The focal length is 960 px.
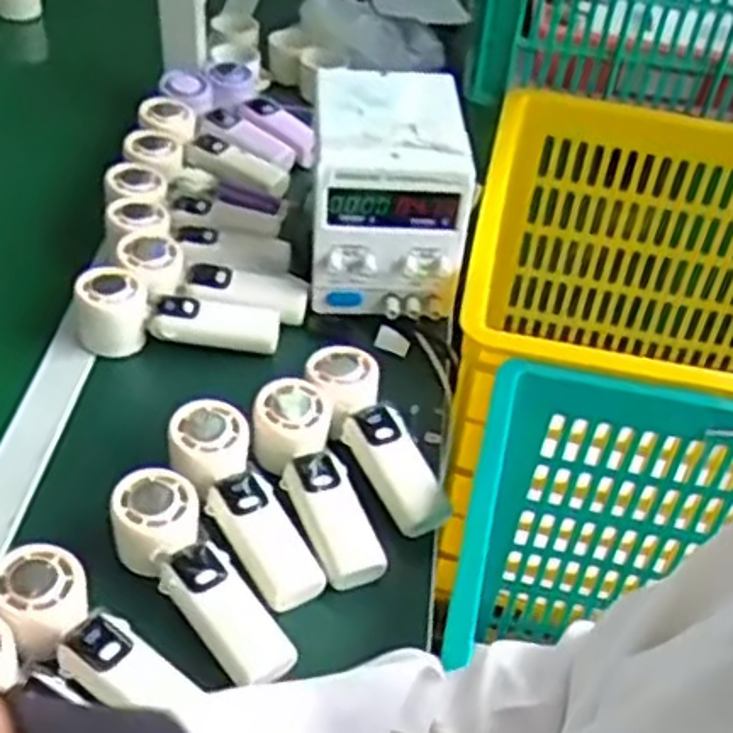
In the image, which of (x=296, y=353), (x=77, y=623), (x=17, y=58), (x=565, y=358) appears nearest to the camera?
(x=77, y=623)

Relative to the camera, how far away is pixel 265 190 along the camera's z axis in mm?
1015

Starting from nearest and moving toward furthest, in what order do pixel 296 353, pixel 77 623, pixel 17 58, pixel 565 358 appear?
pixel 77 623, pixel 565 358, pixel 296 353, pixel 17 58

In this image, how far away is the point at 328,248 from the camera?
835mm

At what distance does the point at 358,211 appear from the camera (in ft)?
2.68

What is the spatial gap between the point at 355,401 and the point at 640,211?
58.8 centimetres

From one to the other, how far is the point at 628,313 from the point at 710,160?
0.706ft

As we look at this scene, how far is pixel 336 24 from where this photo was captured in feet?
3.99

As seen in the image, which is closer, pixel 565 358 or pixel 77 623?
pixel 77 623

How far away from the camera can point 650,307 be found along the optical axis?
1251 mm

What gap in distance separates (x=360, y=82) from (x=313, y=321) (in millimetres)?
211

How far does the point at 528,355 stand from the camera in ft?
2.54

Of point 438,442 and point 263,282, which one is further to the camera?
point 263,282

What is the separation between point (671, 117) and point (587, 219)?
15.9 centimetres

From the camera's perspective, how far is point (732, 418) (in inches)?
29.72

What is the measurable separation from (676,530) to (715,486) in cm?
5.9

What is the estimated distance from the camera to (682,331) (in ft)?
4.16

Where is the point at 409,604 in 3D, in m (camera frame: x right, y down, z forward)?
(0.032, 0.174, 0.684)

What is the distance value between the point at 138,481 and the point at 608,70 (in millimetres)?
756

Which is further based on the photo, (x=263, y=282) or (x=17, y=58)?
(x=17, y=58)

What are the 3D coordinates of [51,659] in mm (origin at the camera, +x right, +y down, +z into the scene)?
(-191, 177, 567)

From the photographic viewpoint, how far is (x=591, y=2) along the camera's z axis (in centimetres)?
114.3

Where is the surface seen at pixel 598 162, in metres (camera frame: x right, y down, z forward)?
(0.265, -0.228, 1.147)
